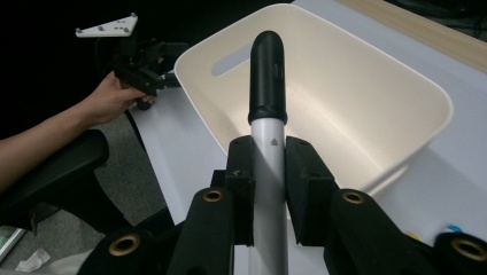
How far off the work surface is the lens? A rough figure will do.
The lens's height over the work surface is 13 inches.
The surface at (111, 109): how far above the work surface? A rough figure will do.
Relative to the work surface, the height of the surface at (111, 109) is 2 inches.
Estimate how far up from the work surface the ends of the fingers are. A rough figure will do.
The tool tip's height over the work surface is 9 inches.
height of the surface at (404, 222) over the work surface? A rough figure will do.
Relative to the work surface, the height of the surface at (404, 222) is 0 inches.
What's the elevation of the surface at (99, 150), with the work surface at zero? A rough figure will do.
Relative to the work surface, the height of the surface at (99, 150) is 1 inch.
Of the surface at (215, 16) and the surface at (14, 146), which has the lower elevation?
The one that's lower is the surface at (215, 16).
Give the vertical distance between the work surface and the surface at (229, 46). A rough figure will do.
Measured up from the work surface, the surface at (229, 46) is at 5 inches.
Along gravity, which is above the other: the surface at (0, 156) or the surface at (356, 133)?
Of the surface at (0, 156) and the surface at (356, 133), the surface at (0, 156) is higher.
